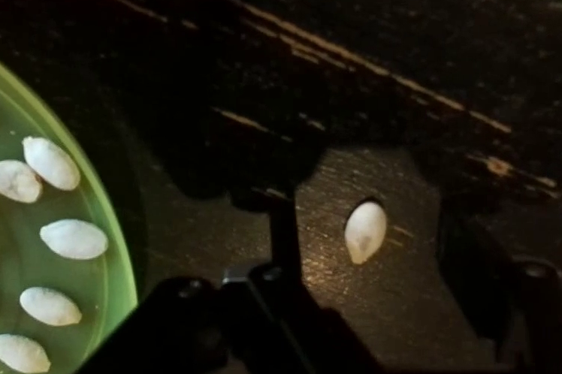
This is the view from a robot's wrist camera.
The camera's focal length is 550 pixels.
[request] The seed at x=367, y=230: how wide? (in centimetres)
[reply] 1.3 centimetres
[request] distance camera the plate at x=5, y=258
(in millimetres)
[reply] 174 millimetres
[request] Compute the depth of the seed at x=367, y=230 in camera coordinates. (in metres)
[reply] 0.172 metres
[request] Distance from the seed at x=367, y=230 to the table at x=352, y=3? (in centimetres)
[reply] 6.8 centimetres
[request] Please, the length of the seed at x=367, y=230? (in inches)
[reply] 0.9 inches
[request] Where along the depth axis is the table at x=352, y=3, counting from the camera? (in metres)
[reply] 0.150 metres
